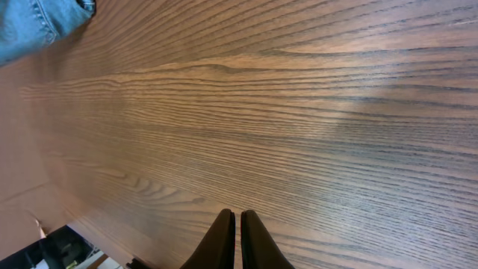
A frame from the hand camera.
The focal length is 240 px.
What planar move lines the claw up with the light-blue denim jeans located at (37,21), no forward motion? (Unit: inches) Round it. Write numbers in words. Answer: Ten inches left / three inches up
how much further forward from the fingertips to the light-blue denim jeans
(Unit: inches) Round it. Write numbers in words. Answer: Eleven inches
